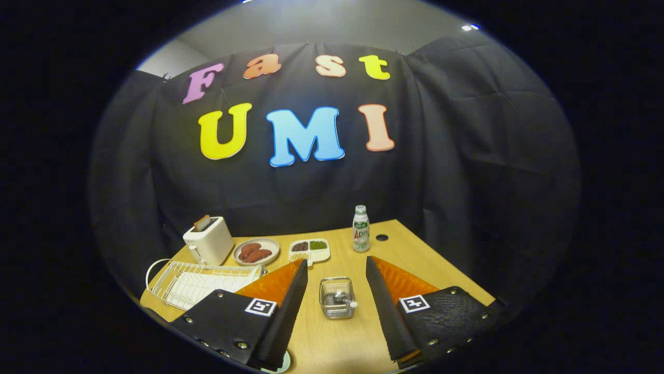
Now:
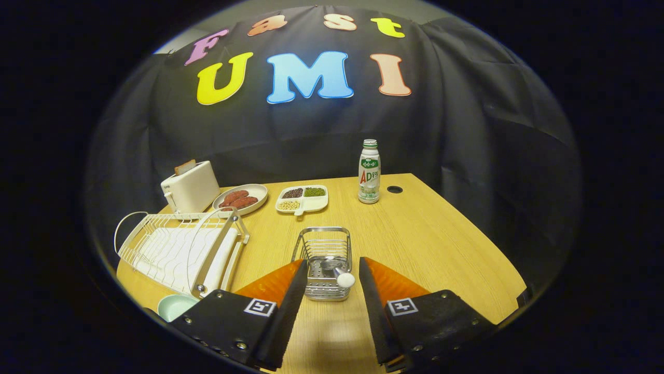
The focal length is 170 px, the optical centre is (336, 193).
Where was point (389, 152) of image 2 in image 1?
[376, 204]
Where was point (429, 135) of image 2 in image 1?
[411, 182]
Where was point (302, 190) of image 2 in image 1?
[307, 243]
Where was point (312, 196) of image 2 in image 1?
[317, 249]
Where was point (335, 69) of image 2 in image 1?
[328, 128]
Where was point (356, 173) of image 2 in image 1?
[349, 227]
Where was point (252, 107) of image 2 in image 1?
[256, 167]
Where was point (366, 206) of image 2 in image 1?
[360, 254]
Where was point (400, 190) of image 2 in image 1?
[387, 237]
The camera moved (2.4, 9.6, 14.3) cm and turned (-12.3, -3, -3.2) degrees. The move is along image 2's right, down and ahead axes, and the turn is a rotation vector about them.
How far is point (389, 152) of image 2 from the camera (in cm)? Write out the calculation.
Match in image 1: (376, 204)
Lens distortion: too large to triangulate
Depth ≈ 71.7 cm
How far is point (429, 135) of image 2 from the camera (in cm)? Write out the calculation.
Match in image 1: (411, 182)
Lens distortion: too large to triangulate
Depth ≈ 70.5 cm
